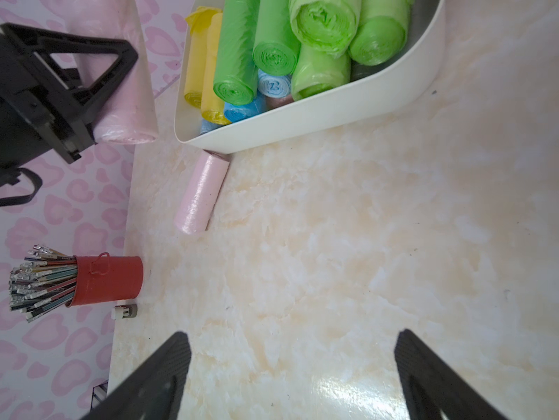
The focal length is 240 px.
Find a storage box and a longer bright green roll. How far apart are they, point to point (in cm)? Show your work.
Storage box: pixel (371, 97), depth ≈ 20.5 cm
Longer bright green roll: pixel (324, 21), depth ≈ 18.6 cm
Difference across the image ≈ 6.4 cm
Depth difference = 20.5 - 18.6 = 1.9 cm
Straight-line distance = √(difference across the image² + depth difference²) = √(6.4² + 1.9²) = 6.7 cm
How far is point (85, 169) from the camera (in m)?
0.646
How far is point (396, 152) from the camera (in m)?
0.239
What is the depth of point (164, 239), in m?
0.504
